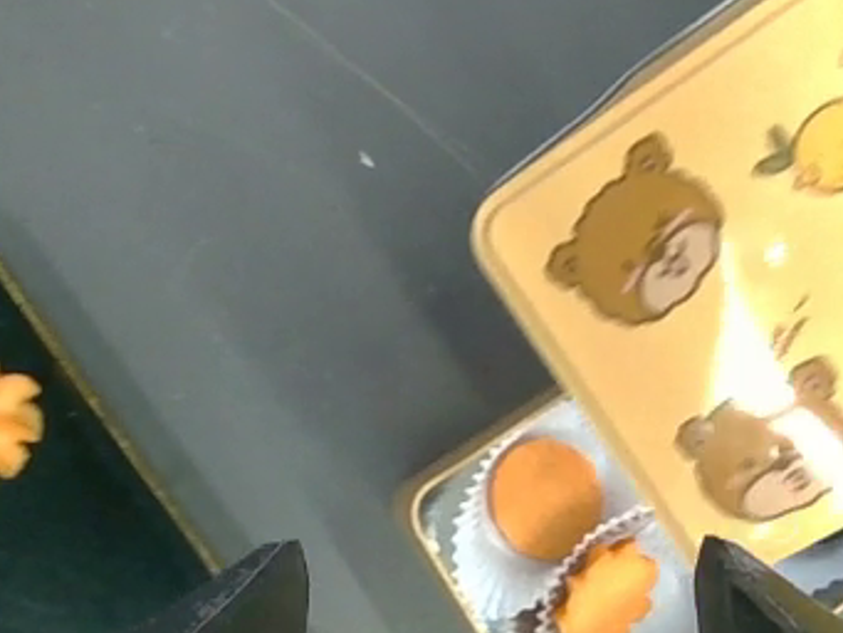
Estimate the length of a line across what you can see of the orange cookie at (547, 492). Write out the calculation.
True size ≈ 4.1 cm
Edge pixels: (504, 536), (585, 455)
Size in pixels = √((585 − 504)² + (536 − 455)²) = 115 px
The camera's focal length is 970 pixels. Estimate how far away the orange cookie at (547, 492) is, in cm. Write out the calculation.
Distance from the camera = focal length × true size / size in pixels = 970 × 4.1 / 115 = 34.6 cm
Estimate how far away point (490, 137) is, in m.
0.359
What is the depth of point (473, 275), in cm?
35.5
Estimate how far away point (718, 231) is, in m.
0.216
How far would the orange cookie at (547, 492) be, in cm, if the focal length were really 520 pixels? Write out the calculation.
Distance from the camera = focal length × true size / size in pixels = 520 × 4.1 / 115 = 18.5 cm
